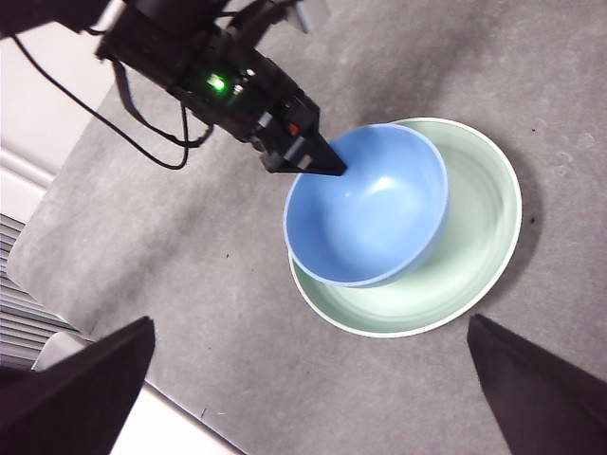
Which is nearer to us in this shot, the plate located at [474, 238] or the bowl located at [365, 203]? Answer in a sentence.
=> The plate is the nearer one.
Can you see whether the point at [121, 129] or the point at [266, 377] is farther from the camera? Answer in a sentence.
=> The point at [121, 129] is deeper.
camera to the point at [237, 69] distance pls
Report lengths in mm. Tell me briefly.
=> About 296 mm from the camera.
Give me the range from the camera to the point at [543, 98]. Report lengths in mm. Answer in a sentence.
=> That's 359 mm.
Distance of the plate located at [474, 238] relative to the bowl located at [365, 203], in mm? Tell me briefly.
=> Roughly 100 mm.
Which is further off, the point at [219, 168] or the point at [262, 220]? Answer in a sentence.
=> My answer is the point at [219, 168].
